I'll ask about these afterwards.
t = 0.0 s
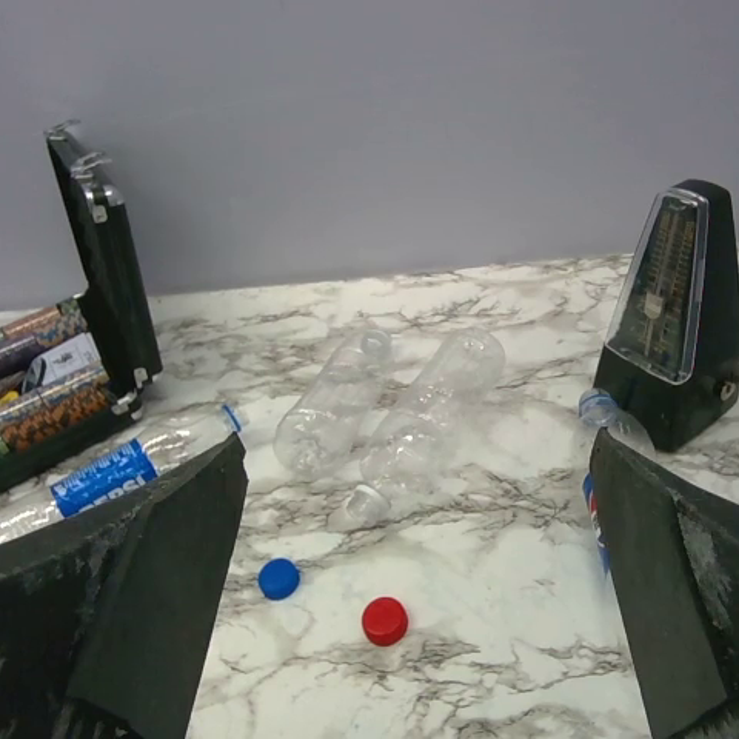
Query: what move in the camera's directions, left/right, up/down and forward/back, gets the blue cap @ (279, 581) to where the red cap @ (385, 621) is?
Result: 8.4 centimetres right, 1.5 centimetres down and 3.7 centimetres back
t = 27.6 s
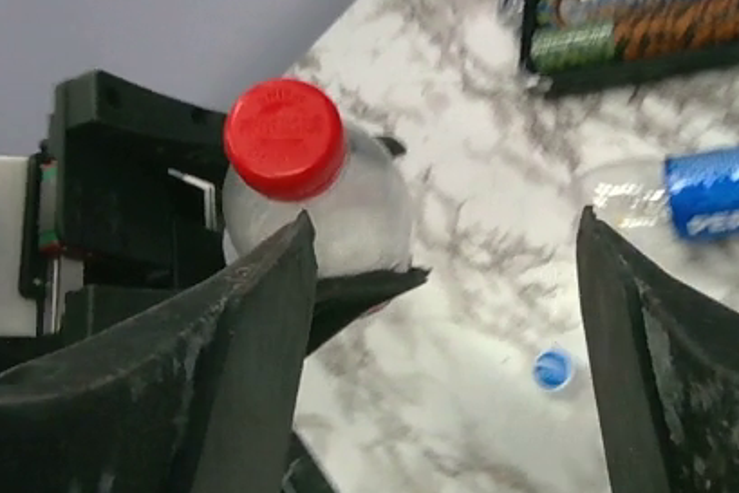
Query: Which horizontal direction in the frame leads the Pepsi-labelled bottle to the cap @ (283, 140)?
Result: left
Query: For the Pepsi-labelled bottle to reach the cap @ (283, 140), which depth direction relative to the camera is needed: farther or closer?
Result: closer
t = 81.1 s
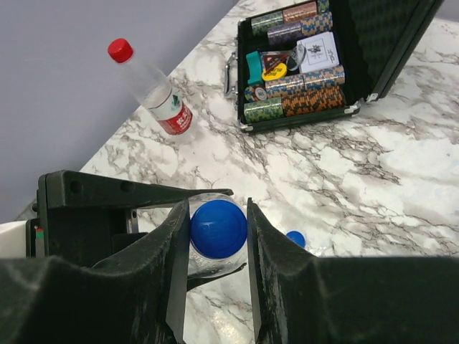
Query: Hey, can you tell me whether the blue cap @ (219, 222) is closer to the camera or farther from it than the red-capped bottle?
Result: closer
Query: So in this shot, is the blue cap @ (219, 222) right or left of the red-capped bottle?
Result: right
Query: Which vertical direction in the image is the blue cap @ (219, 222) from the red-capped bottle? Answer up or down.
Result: down
